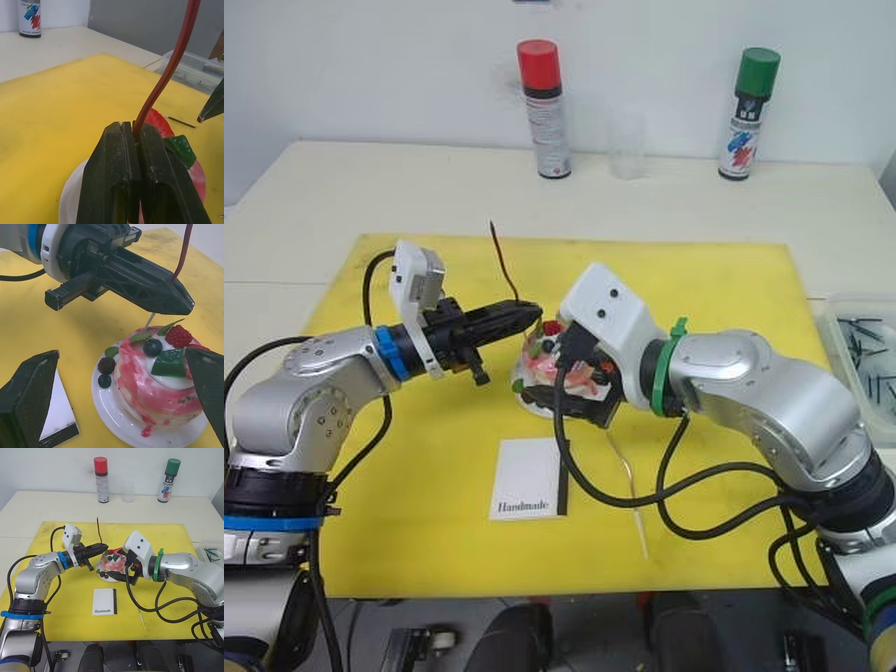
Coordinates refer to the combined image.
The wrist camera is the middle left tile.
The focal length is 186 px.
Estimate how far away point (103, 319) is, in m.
0.26
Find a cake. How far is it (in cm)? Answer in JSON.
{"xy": [160, 370], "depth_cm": 13.2}
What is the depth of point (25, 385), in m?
0.07
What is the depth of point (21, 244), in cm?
16.6
